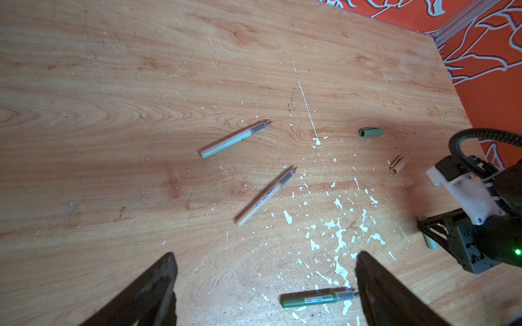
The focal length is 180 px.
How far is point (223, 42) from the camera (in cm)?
33.6
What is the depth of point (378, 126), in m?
0.40
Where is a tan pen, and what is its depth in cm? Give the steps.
Location: (272, 190)
Edge pixels: (237, 224), (296, 168)
Span in pixels = √((296 - 237)² + (224 - 168)²) = 81 px
Physical span ≈ 12.3 cm
Depth = focal length × physical span / span in pixels = 180 × 12.3 / 81 = 27.3 cm
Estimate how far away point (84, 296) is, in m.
0.19
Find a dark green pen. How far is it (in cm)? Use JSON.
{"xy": [319, 298], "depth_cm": 24.8}
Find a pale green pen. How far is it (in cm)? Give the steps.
Location: (245, 134)
Edge pixels: (201, 155), (271, 121)
Span in pixels = √((271 - 201)² + (155 - 121)²) = 78 px
Physical span ≈ 12.6 cm
Depth = focal length × physical span / span in pixels = 180 × 12.6 / 78 = 29.1 cm
